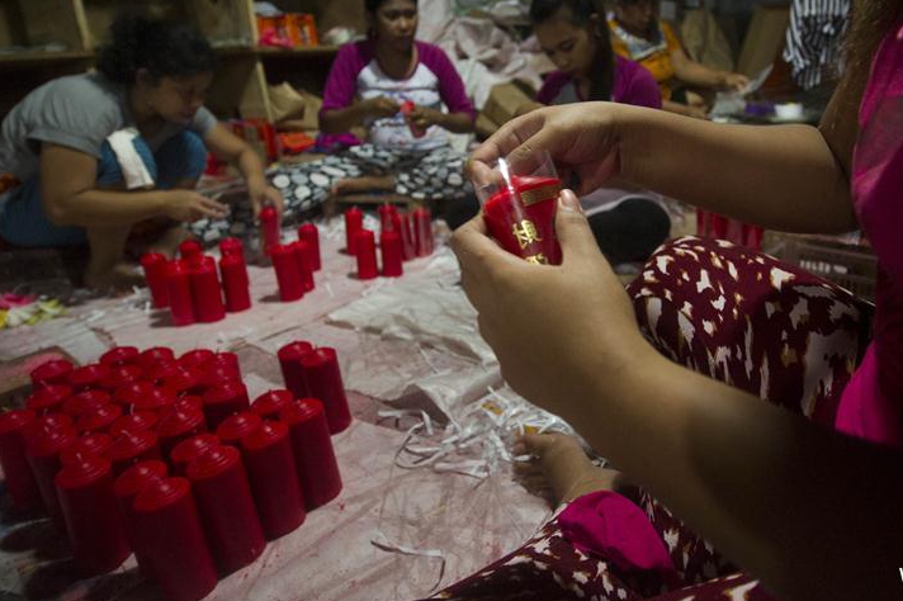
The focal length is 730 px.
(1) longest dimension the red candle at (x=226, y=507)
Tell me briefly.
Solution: Approximately 13.6 cm.
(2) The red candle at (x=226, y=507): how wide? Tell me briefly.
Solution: 6.1 cm
